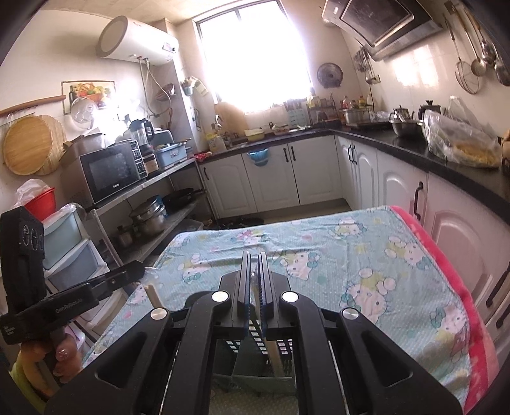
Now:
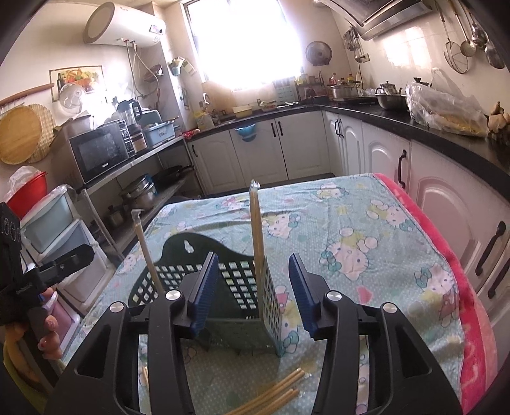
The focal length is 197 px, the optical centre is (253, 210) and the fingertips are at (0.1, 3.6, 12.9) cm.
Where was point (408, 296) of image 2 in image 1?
[423, 337]
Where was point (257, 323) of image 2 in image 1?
[285, 380]
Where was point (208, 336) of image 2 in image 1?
[228, 381]
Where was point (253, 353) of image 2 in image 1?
[273, 396]
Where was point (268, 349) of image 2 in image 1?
[289, 393]
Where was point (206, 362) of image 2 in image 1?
[226, 403]
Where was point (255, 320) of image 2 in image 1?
[280, 377]
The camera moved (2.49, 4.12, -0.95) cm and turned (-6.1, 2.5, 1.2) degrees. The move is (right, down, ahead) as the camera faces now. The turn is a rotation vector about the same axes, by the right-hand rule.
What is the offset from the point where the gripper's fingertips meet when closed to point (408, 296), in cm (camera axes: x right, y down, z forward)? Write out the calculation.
Match in image 1: (423, 337)
Lens distortion: too large to triangulate
Estimated depth ≈ 19.6 cm
Right of the camera ≈ 22.4 cm
Down from the camera ≈ 12.5 cm
Offset = (right, down, depth) − fingertips = (22.4, 12.5, 19.6) − (0.1, 3.6, 12.9) = (22.3, 8.9, 6.7) cm
If I closed now, would that point be between the fingertips? no
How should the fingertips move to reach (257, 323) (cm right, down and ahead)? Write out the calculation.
Match in image 1: (285, 380)
Lens distortion: too large to triangulate
Estimated depth ≈ 15.5 cm
Right of the camera ≈ 0.3 cm
Down from the camera ≈ 10.1 cm
Offset = (right, down, depth) − fingertips = (0.3, 10.1, 15.5) − (0.1, 3.6, 12.9) = (0.2, 6.5, 2.6) cm
If I closed now, would that point be between the fingertips? no
